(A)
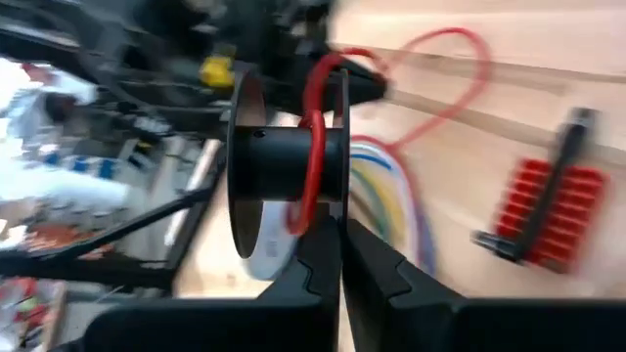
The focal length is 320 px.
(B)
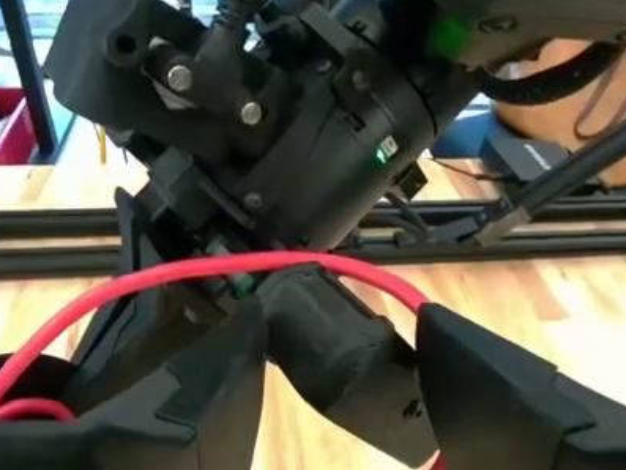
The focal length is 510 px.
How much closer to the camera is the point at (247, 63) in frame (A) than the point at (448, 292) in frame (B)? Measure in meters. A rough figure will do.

0.18

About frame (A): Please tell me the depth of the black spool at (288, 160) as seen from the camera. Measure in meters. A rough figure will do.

0.11

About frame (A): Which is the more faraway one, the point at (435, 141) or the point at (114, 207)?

point at (114, 207)

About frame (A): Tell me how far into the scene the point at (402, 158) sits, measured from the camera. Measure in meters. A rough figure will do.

0.31

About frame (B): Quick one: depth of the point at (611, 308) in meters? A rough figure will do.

0.44

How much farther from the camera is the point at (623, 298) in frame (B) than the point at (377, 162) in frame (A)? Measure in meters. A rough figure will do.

0.11

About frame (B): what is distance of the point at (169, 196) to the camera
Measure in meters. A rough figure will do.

0.14

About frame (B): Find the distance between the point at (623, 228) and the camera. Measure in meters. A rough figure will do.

0.52

